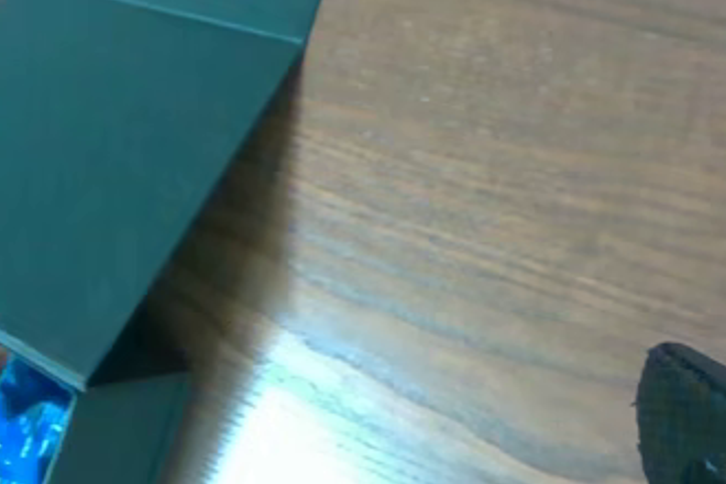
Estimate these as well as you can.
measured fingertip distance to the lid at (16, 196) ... 26.8 cm
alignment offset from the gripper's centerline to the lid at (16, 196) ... 12.5 cm to the left / 9.0 cm down
